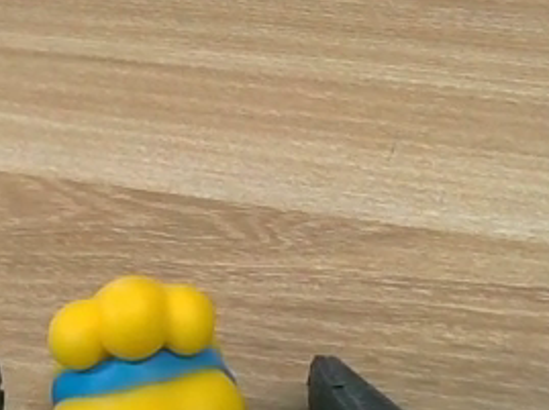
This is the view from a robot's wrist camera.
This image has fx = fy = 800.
distance point column 433, row 111 and point column 507, row 249
Report lengths in cm. Round it. Number only. Answer: 4
Does point column 54, row 117 appear closer to the camera than point column 507, row 249 in this picture? Answer: Nope.
How far away from the viewer does point column 133, row 253 sit in cm? Round it. Number only. Answer: 18
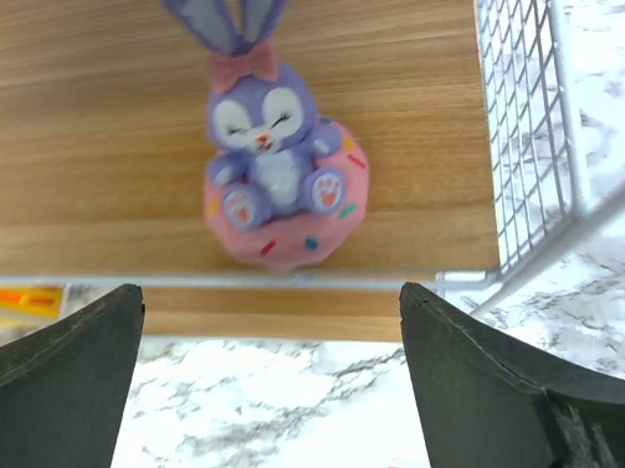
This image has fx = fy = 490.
distance point column 308, row 456 and point column 66, row 154
Report lengths in cm. Round it. Number only. Answer: 31
Does point column 308, row 456 appear closer to the camera than point column 577, row 382 in this picture? Answer: Nope.
How far away from the viewer does point column 88, row 378 sit in cm? Round it. Number only. Answer: 11
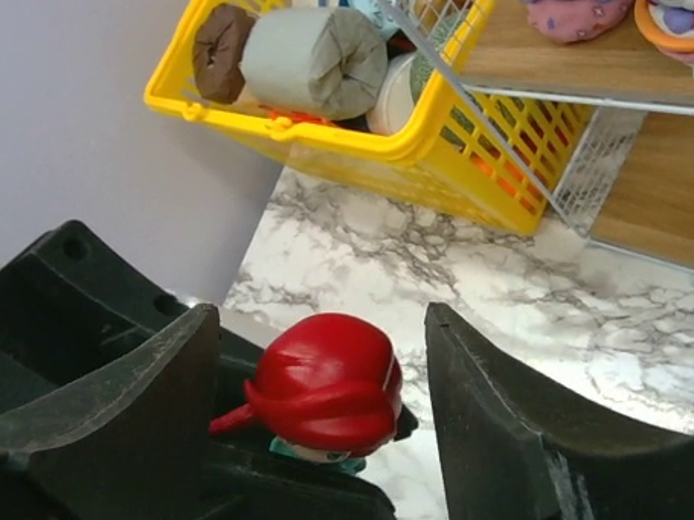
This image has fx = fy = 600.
distance point column 83, row 148 and point column 195, row 415
Report lengths in cm. Round it. Number only. Answer: 69
Does point column 282, row 66 appear closer to the camera than point column 379, row 314 in this picture? Answer: Yep.
How far away from the viewer does point column 83, row 148 sit in cm? Round it. Number only. Answer: 72
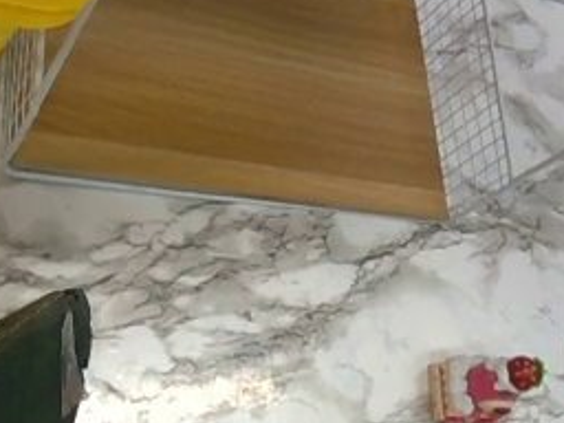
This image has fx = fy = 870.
distance point column 269, row 309 and point column 217, row 161
Report lengths in cm. Round it. Number only. Answer: 9
Does point column 269, row 309 appear closer to the camera than point column 540, row 391 in this picture? Answer: Yep.
How far away from the viewer does point column 402, row 380 sit in cm? Round it. Number only. Answer: 55
